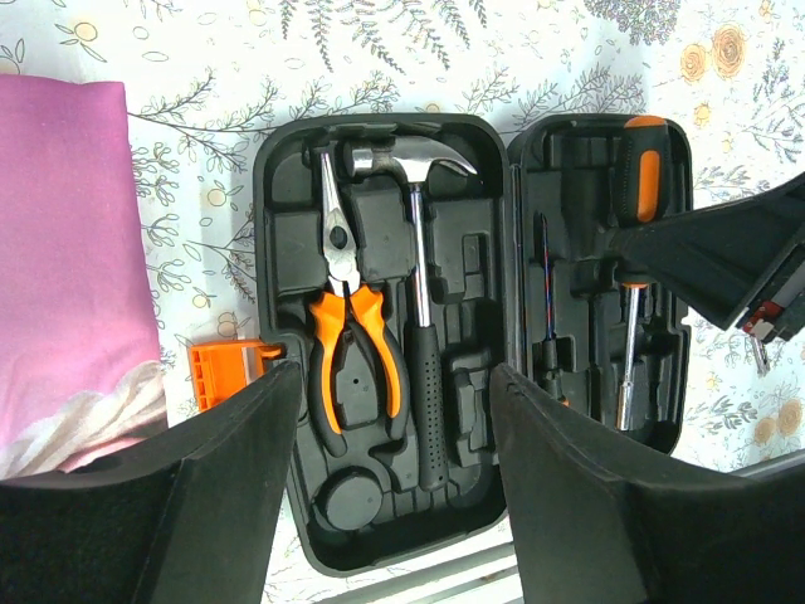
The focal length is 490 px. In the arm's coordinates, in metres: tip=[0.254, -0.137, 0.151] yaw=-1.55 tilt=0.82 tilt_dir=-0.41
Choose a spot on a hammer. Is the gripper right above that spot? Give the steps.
Hammer: pixel (406, 157)
Going straight down, the gripper lands at: (305, 314)
Gap right in the image ≈ 0.057 m
Gap up in the image ≈ 0.082 m
Image right, in the arm's axes = (cos(yaw), sin(yaw)) = (cos(-1.55), sin(-1.55)) = (0.021, -1.000)
Image up, in the arm's axes = (-sin(yaw), cos(yaw)) = (1.000, 0.021)
Move = gap right × image right + gap up × image up = 0.057 × (0.021, -1.000) + 0.082 × (1.000, 0.021) = (0.083, -0.055) m
Target = tip + move = (0.254, -0.137) + (0.083, -0.055) = (0.337, -0.192) m
Distance to move = √(0.083² + (-0.055)²) = 0.100 m
Lined up (within 0.02 m)? 0.100 ≥ 0.02, so no
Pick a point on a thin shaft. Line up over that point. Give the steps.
Thin shaft: pixel (418, 214)
Going straight down, the gripper lands at: (305, 314)
Gap right in the image ≈ 0.064 m
Gap up in the image ≈ 0.052 m
Image right, in the arm's axes = (cos(yaw), sin(yaw)) = (cos(-1.55), sin(-1.55)) = (0.021, -1.000)
Image up, in the arm's axes = (-sin(yaw), cos(yaw)) = (1.000, 0.021)
Move = gap right × image right + gap up × image up = 0.064 × (0.021, -1.000) + 0.052 × (1.000, 0.021) = (0.053, -0.063) m
Target = tip + move = (0.254, -0.137) + (0.053, -0.063) = (0.307, -0.200) m
Distance to move = √(0.053² + (-0.063)²) = 0.082 m
Lined up before moving (within 0.02 m)? 0.082 ≥ 0.02, so no
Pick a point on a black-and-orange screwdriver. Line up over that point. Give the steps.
Black-and-orange screwdriver: pixel (644, 170)
Going straight down, the gripper lands at: (305, 314)
Gap right in the image ≈ 0.183 m
Gap up in the image ≈ 0.076 m
Image right, in the arm's axes = (cos(yaw), sin(yaw)) = (cos(-1.55), sin(-1.55)) = (0.021, -1.000)
Image up, in the arm's axes = (-sin(yaw), cos(yaw)) = (1.000, 0.021)
Move = gap right × image right + gap up × image up = 0.183 × (0.021, -1.000) + 0.076 × (1.000, 0.021) = (0.080, -0.181) m
Target = tip + move = (0.254, -0.137) + (0.080, -0.181) = (0.334, -0.318) m
Distance to move = √(0.080² + (-0.181)²) = 0.198 m
Lined up before moving (within 0.02 m)? 0.198 ≥ 0.02, so no
